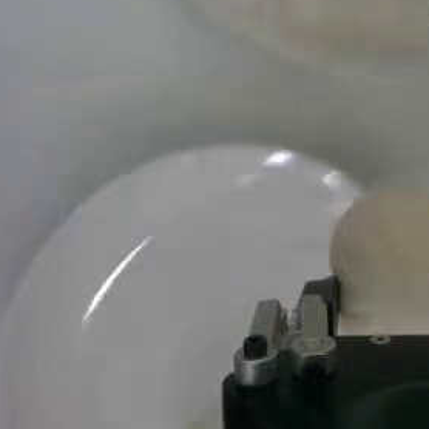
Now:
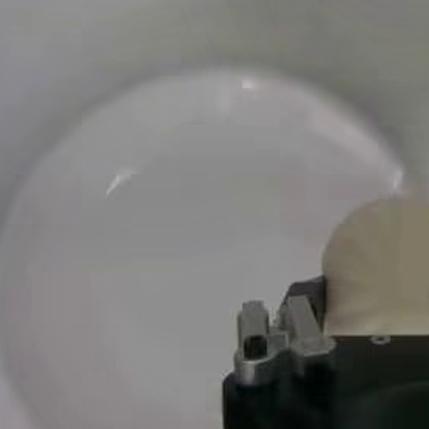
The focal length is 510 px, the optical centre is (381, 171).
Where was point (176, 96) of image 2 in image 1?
[193, 167]
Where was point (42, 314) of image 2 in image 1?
[48, 379]
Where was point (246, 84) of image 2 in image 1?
[260, 156]
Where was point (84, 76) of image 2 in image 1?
[104, 143]
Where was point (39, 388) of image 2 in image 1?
out of view
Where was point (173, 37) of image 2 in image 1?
[192, 107]
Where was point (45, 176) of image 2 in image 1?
[62, 244]
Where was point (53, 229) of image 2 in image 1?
[65, 294]
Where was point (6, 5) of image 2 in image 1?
[35, 74]
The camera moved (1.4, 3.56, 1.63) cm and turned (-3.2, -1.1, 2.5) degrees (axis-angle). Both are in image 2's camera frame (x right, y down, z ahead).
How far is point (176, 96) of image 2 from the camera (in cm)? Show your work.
In image 1: (193, 167)
Lens distortion: small
With the camera's turn undone = (193, 167) rotated by (3.2, 1.1, -2.5) degrees = (203, 147)
Disparity in y = 147 - 96 = 51 px
Pixels from centre = 147 - 171 = -24 px
Depth = (focal length × move down - pixels from centre × move ahead) / disparity = (510 × 3.56 - (-24) × 1.63) / 51 = (1815.6 - (-39.12)) / 51 = 1854.72 / 51 = 36.4 cm
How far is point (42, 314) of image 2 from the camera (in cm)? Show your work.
In image 1: (48, 379)
Lens distortion: too large to triangulate
Estimated depth ≈ 34.0 cm
